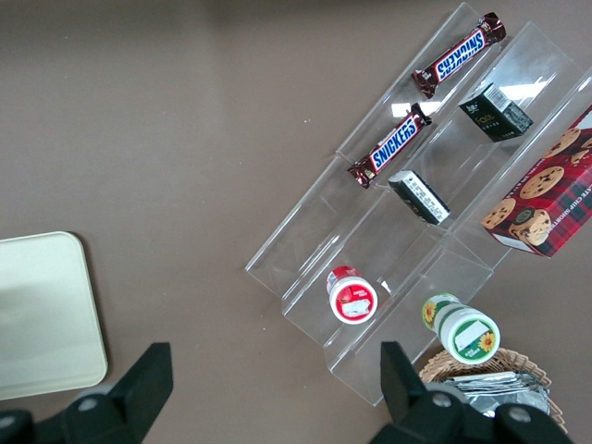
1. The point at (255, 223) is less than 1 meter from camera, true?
Yes.
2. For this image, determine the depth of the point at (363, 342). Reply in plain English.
That's 0.517 meters.
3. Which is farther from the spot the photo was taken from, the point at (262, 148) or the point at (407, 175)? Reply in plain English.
I think the point at (262, 148).
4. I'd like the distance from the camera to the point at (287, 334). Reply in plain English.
The point at (287, 334) sits about 0.610 meters away.
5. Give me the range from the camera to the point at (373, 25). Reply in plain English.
Looks like 0.573 meters.
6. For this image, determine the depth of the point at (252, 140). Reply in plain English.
About 0.581 meters.
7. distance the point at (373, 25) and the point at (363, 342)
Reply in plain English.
0.479 meters or so.
